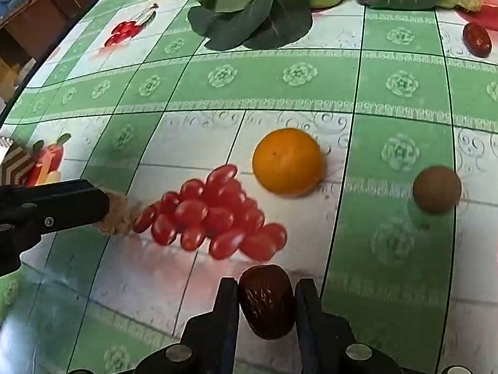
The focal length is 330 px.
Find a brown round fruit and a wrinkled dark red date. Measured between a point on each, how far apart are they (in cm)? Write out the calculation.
Brown round fruit: at (436, 189), depth ≈ 13.1 cm
Wrinkled dark red date: at (266, 310), depth ≈ 11.3 cm
Offset in the image plane ≈ 8.7 cm
Depth offset = 13.1 − 11.3 = 1.8 cm
Total distance = √(offset in the image plane² + depth offset²) = √(8.7² + 1.8²) = 8.9 cm
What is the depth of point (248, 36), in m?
0.236
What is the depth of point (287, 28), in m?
0.235
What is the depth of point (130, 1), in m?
0.381
